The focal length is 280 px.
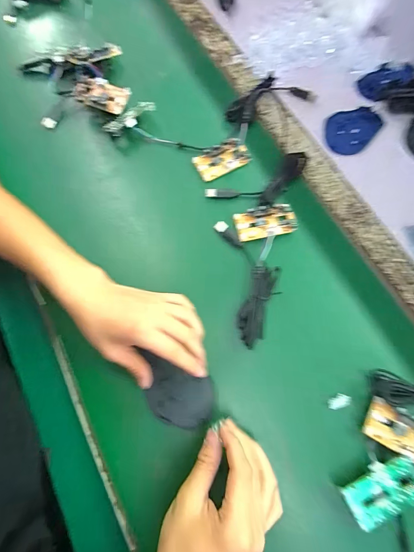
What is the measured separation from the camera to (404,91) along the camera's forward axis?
1.521 ft

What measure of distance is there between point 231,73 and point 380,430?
1.866 ft

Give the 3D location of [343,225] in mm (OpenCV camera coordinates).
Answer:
(193, -72, 399)

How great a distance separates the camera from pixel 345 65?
49.1 cm

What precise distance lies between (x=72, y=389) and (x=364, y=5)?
0.747 metres

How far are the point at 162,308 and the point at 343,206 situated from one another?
0.297m

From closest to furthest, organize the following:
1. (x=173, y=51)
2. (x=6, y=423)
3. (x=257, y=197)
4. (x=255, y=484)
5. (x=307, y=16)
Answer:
(x=255, y=484) < (x=6, y=423) < (x=257, y=197) < (x=173, y=51) < (x=307, y=16)

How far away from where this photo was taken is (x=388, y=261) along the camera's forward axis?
38.3cm

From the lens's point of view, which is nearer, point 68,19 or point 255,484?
point 255,484

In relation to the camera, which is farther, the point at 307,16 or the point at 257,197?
the point at 307,16

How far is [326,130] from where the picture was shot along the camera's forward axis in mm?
451

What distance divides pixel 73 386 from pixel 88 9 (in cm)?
64.0

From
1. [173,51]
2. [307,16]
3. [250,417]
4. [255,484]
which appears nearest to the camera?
[255,484]

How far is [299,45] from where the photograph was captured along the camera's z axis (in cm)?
48.6

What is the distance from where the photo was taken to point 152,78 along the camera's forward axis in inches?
19.24

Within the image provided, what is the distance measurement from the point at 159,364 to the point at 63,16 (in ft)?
2.295

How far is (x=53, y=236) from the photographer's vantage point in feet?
1.101

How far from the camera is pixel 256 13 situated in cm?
52.3

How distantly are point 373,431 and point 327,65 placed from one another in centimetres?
56.6

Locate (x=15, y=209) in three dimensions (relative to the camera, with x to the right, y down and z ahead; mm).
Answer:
(-228, -79, 327)

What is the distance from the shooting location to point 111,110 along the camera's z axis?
0.431m

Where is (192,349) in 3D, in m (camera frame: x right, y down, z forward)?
(-0.017, 0.081, 0.305)

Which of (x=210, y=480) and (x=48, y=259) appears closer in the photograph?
(x=210, y=480)
